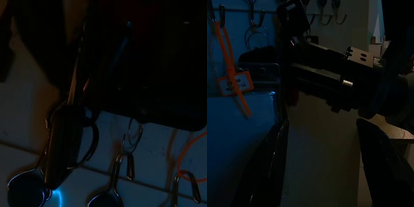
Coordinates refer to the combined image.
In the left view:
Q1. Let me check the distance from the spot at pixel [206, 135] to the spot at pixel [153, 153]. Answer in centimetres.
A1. 4.0

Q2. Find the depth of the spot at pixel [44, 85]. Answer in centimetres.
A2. 10.1

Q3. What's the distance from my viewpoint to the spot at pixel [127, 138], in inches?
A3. 4.5

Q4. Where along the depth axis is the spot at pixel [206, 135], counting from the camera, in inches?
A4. 5.2

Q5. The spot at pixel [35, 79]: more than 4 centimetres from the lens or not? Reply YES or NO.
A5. YES

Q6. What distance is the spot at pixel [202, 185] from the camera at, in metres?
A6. 0.127

